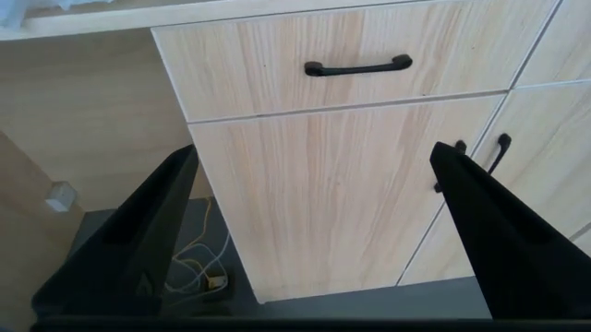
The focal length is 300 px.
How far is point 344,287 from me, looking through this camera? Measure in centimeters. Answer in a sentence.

From the viewpoint of this photo, point 344,287 is 112.0 cm away.

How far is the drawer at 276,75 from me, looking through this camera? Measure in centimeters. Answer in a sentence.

From the viewpoint of this photo, the drawer at 276,75 is 37.4 cm away.

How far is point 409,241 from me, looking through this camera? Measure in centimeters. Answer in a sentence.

From the viewpoint of this photo, point 409,241 is 87.0 cm away.

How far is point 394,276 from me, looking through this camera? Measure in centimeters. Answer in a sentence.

From the viewpoint of this photo, point 394,276 is 110.4 cm away.

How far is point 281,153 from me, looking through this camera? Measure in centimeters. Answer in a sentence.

From the viewpoint of this photo, point 281,153 is 49.1 cm away.

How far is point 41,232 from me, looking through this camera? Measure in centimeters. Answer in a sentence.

From the viewpoint of this photo, point 41,232 is 104.9 cm away.

